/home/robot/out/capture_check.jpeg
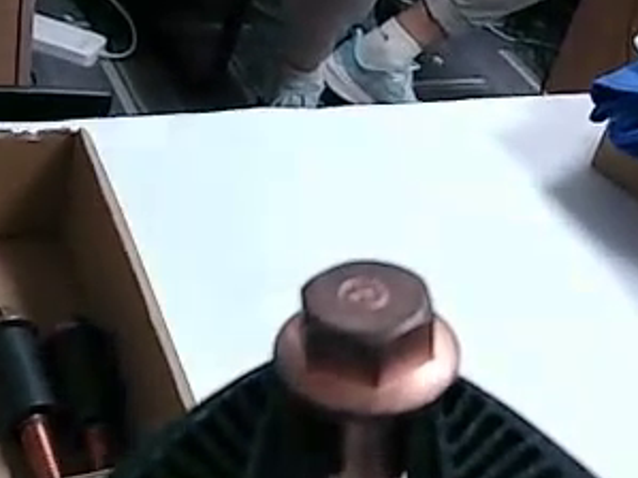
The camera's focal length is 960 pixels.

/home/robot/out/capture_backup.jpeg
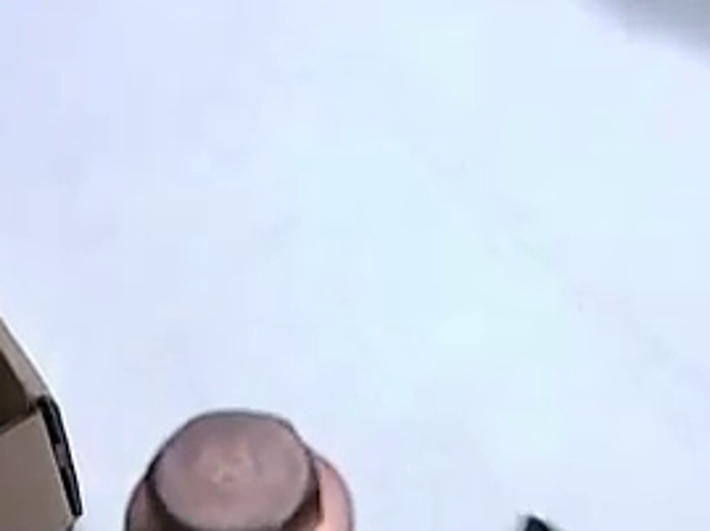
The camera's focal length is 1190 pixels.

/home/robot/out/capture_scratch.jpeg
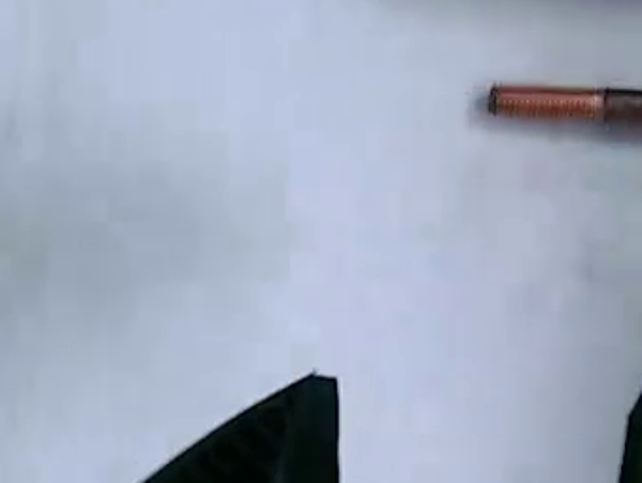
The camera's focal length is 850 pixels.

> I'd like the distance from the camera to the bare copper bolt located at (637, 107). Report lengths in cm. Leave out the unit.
22.2
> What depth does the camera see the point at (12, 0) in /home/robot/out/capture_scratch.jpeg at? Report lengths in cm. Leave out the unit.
25.2
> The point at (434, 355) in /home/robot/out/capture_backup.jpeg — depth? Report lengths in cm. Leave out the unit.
32.1
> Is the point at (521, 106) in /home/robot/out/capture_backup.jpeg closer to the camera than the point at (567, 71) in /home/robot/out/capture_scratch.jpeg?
no
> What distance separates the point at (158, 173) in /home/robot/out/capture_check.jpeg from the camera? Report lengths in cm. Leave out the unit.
44.6
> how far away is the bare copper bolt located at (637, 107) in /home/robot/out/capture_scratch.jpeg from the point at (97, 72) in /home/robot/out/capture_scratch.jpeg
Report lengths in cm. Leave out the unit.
14.8
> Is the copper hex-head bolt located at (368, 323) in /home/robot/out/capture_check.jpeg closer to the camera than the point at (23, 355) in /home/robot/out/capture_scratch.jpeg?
yes
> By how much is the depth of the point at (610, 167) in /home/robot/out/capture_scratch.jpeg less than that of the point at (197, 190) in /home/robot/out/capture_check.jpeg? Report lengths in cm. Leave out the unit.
21.1
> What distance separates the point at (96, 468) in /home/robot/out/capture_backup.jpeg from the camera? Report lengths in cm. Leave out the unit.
29.1
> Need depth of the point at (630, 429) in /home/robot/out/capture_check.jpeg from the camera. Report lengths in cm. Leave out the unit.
38.6
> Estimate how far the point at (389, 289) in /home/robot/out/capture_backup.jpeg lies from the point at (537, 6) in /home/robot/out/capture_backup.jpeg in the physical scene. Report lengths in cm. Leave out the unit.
13.7
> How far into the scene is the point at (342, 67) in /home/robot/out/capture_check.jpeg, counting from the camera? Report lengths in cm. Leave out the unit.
185.9
